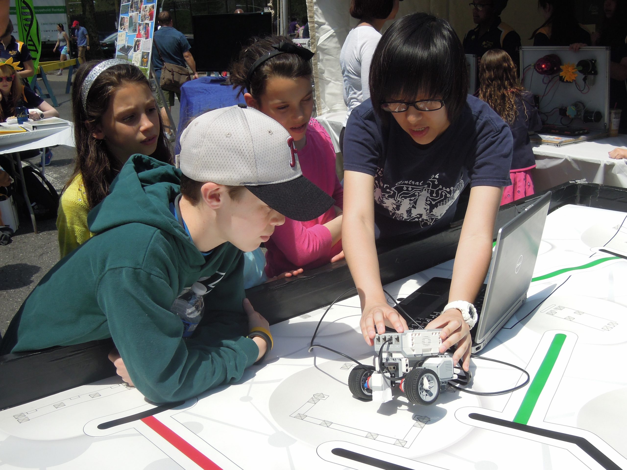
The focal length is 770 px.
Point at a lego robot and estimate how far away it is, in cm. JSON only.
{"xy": [405, 368], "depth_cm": 121.9}
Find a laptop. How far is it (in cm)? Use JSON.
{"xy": [500, 277], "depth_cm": 132.5}
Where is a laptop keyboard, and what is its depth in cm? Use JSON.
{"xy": [438, 312], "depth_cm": 145.1}
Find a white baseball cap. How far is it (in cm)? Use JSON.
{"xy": [250, 160], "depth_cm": 118.2}
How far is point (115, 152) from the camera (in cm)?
170.0
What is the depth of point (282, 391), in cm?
127.0
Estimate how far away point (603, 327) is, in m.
1.42
